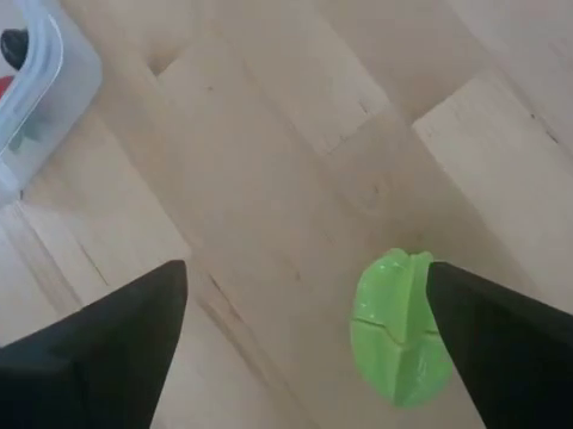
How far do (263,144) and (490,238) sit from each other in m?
0.126

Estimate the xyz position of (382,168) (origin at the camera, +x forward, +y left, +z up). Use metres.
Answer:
(0.200, -0.049, 0.024)

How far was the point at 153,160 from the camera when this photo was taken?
234 mm

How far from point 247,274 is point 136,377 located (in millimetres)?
152

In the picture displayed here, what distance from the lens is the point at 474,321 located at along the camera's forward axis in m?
0.088

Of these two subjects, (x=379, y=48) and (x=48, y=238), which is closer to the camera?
(x=379, y=48)

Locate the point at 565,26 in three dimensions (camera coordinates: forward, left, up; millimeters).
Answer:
(173, -124, 84)

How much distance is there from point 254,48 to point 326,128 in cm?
6.0

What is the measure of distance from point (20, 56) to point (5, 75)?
1.76 inches

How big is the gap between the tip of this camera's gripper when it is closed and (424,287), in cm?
7.9

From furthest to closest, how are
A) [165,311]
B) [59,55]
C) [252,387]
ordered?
[252,387], [59,55], [165,311]

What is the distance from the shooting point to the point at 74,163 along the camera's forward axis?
25.0cm

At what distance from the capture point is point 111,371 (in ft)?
0.212

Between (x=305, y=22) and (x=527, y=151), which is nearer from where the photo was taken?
(x=527, y=151)

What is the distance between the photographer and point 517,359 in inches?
2.95

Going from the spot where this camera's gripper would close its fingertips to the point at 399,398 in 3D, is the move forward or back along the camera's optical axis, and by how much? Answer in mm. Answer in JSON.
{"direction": "forward", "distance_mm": 67}

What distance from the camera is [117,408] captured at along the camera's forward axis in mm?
67

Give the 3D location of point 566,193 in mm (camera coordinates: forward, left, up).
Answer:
(179, -129, 10)

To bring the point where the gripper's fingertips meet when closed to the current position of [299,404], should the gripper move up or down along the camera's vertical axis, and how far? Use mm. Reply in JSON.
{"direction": "down", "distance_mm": 93}

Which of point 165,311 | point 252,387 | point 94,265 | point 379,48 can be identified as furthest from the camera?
point 94,265

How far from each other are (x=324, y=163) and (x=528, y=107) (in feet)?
0.324

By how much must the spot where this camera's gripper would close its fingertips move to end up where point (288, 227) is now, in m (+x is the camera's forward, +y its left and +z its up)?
(0.107, 0.008, 0.011)

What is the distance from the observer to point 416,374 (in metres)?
0.172

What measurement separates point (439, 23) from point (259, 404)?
0.230 meters

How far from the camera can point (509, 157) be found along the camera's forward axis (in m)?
0.184

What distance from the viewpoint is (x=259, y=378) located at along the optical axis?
23.0 cm

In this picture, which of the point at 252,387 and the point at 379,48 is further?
the point at 252,387
